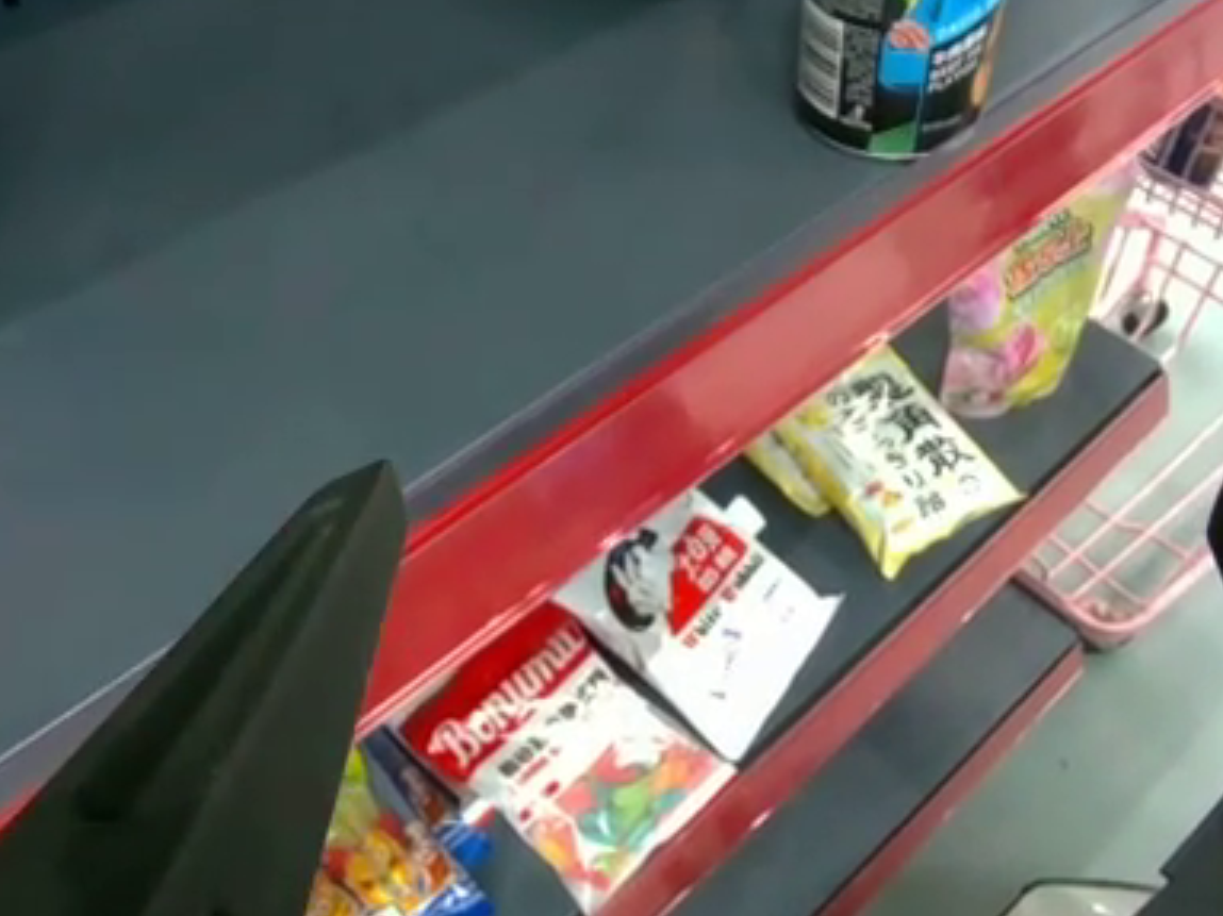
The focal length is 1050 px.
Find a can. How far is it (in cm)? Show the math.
Position in the image: (898, 11)
Opposite edges: (799, 59), (991, 59)
Size in the image = 991 − 799 = 192 px
Physical size ≈ 6.2 cm
Distance = focal length × physical size / size in the image = 1050 × 6.2 / 192 = 33.9 cm
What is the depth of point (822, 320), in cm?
33.1
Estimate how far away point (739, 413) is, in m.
0.320
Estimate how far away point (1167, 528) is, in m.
1.367
